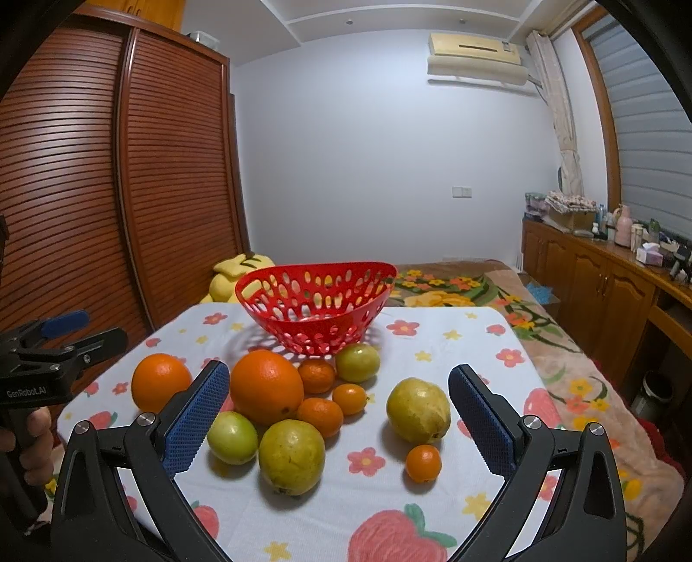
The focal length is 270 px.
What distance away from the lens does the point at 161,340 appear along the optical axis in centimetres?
43.6

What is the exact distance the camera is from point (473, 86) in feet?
5.108

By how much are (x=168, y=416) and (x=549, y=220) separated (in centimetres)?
215.4

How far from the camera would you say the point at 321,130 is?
1971mm

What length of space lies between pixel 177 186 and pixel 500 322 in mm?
1203

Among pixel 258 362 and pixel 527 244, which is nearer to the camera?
pixel 258 362

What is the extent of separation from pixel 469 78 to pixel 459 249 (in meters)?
1.553

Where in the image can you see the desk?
(454, 510)

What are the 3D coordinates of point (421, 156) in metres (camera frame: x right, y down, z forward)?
(0.669, -1.059, 1.908)

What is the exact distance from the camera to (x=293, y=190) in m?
2.219

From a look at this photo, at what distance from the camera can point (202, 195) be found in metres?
1.091

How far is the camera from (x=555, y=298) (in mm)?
1385

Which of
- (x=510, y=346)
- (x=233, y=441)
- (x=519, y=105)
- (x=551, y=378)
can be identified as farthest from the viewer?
(x=519, y=105)

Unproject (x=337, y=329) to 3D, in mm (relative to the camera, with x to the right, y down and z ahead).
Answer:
(-2, 52, 321)

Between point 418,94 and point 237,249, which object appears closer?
point 237,249

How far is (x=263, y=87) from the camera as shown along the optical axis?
1.881m

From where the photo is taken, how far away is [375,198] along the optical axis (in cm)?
211.7

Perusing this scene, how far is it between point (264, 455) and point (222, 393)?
11.4 centimetres
